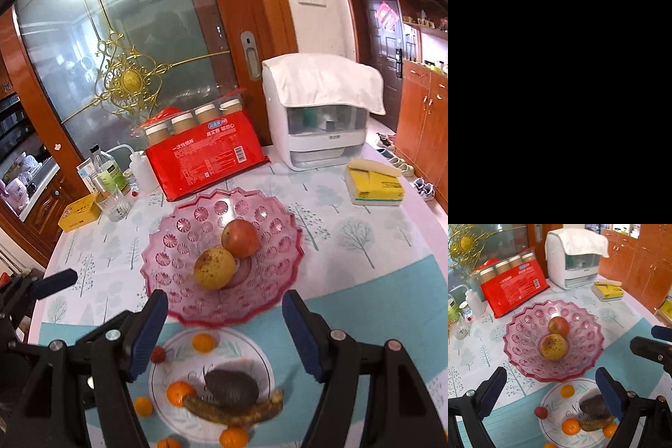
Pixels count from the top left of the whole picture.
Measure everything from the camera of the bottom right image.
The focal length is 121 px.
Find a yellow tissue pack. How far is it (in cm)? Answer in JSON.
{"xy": [608, 292], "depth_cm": 47.3}
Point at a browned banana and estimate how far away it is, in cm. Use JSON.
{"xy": [596, 424], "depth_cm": 20.2}
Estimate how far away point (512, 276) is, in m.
0.412
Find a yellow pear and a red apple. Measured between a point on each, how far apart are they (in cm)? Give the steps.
Yellow pear: pixel (553, 347), depth ≈ 30.7 cm
Red apple: pixel (558, 326), depth ≈ 35.1 cm
Offset in the image plane ≈ 5.8 cm
Depth offset = 35.1 − 30.7 = 4.4 cm
Straight-line distance = √(offset in the image plane² + depth offset²) = √(5.8² + 4.4²) = 7.3 cm
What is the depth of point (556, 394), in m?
0.290
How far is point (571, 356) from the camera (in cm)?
33.9
